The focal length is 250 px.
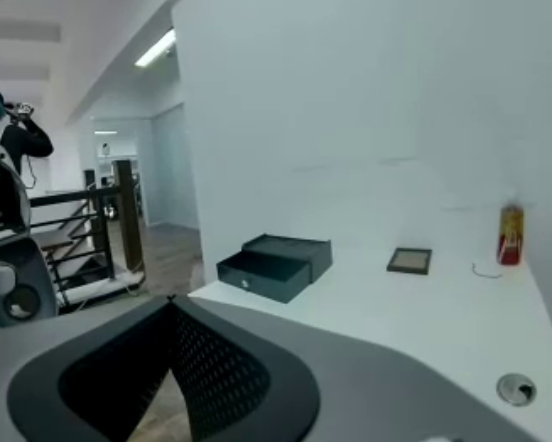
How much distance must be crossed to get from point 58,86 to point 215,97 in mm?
3783

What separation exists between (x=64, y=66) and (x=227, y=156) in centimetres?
348.5

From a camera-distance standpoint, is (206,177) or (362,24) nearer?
(362,24)

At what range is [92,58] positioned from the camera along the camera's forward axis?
1.751 m

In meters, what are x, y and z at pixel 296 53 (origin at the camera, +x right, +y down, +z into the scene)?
(0.114, -0.608, 0.860)

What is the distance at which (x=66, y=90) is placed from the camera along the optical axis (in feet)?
7.991

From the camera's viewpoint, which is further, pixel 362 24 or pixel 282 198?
pixel 282 198

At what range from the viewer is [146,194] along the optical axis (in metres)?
4.396

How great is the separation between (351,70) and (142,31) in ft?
4.794

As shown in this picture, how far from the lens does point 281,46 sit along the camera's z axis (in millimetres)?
881

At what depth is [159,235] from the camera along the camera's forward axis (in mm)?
3972

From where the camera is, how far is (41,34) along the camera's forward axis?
6.396 ft

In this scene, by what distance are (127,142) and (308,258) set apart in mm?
4585

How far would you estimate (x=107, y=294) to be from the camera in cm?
194.6

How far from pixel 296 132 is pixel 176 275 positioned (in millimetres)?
2112

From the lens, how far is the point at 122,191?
6.694ft

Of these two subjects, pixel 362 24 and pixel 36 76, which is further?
pixel 36 76

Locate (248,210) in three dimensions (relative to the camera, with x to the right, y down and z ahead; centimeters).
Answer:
(-12.0, -4.9, 118.1)

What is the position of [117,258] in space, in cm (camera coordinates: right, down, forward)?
(-174.2, 49.9, 252.4)

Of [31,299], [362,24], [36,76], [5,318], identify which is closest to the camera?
[362,24]

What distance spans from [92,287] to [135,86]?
11.702ft

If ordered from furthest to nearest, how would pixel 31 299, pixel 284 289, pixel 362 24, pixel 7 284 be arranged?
pixel 31 299, pixel 362 24, pixel 284 289, pixel 7 284

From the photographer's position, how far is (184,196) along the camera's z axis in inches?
163.99
